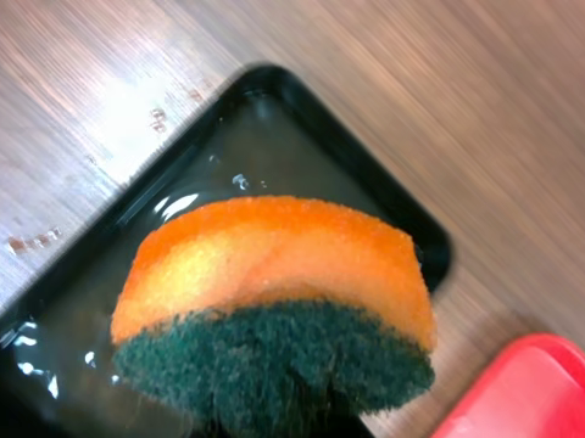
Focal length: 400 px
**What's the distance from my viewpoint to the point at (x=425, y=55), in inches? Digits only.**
11.9

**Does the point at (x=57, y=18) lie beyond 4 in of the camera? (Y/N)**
Y

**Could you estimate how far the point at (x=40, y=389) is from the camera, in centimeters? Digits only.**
24.3

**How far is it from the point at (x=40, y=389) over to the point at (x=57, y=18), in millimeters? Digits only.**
239

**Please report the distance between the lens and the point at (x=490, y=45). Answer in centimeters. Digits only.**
31.3

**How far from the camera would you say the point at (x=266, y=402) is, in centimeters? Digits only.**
6.7

